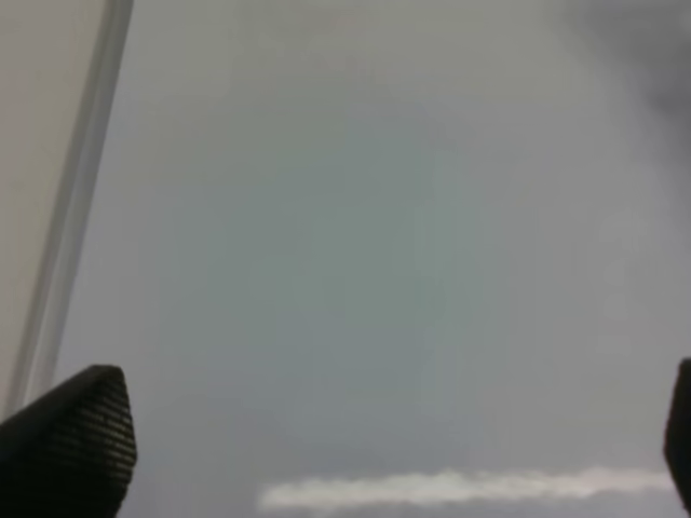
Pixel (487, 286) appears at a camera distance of 16 inches.
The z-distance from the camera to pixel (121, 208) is 17 inches.
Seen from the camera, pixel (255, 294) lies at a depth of 16 inches.
